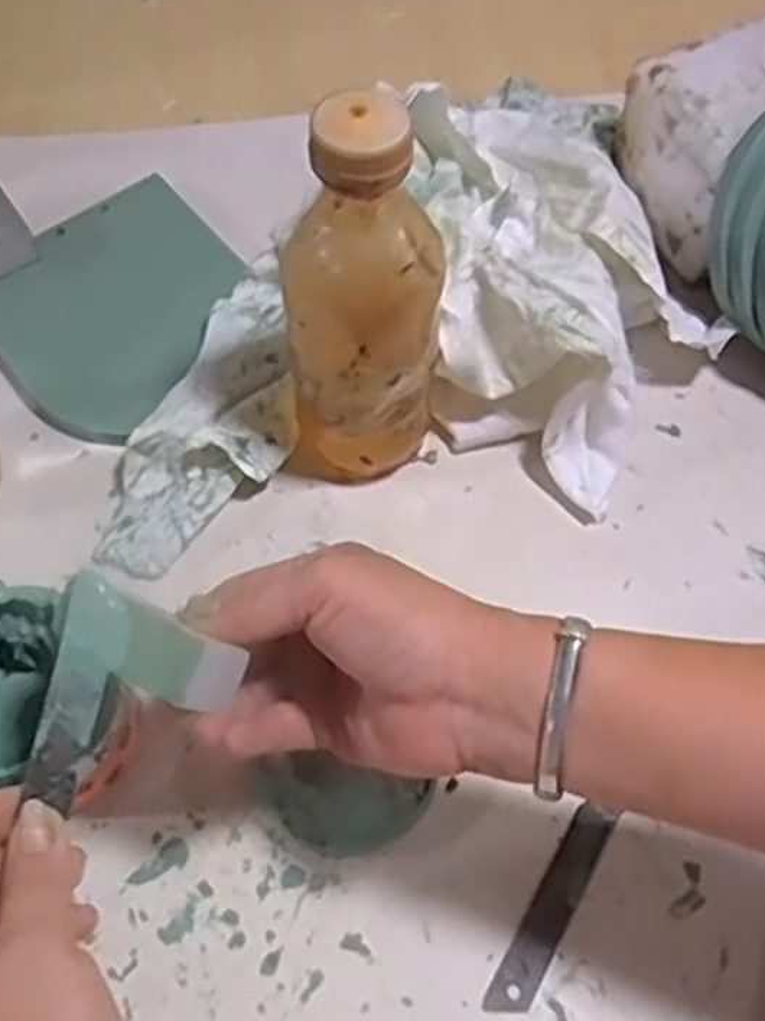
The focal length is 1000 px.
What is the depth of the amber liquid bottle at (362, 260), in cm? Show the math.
Endpoints: (362, 89), (362, 480)
True span ≈ 17.9 cm
Span in the image = 480 - 89 = 391 px
Distance = focal length · true span / span in the image = 1000 · 17.9 / 391 = 45.8 cm
